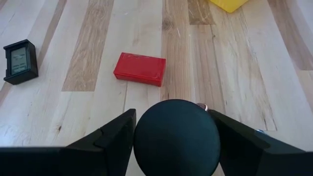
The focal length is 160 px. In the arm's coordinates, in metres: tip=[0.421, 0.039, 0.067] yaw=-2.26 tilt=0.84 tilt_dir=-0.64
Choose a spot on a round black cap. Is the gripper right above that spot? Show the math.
Round black cap: at (176, 136)
Where the gripper would land: (172, 115)
Error right in the image ≈ 0.001 m
Error up in the image ≈ -0.019 m
Image right, in the arm's axes = (cos(yaw), sin(yaw)) = (cos(-2.26), sin(-2.26)) = (-0.636, -0.772)
Image up, in the arm's axes = (-sin(yaw), cos(yaw)) = (0.772, -0.636)
Move = error right × image right + error up × image up = 0.001 × (-0.636, -0.772) + (-0.019) × (0.772, -0.636) = (-0.015, 0.011) m
New position = tip + move = (0.421, 0.039) + (-0.015, 0.011) = (0.406, 0.050) m
Length of the move = √((-0.015)² + 0.011²) = 0.019 m
Lined up (within 0.02 m)? 0.019 < 0.02, so yes
